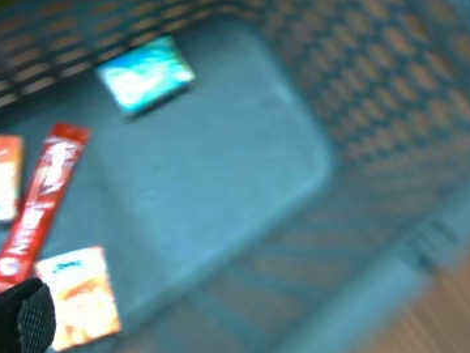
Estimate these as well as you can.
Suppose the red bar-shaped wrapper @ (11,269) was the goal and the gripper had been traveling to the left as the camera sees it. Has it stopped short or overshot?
stopped short
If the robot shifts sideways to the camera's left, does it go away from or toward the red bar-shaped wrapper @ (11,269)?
toward
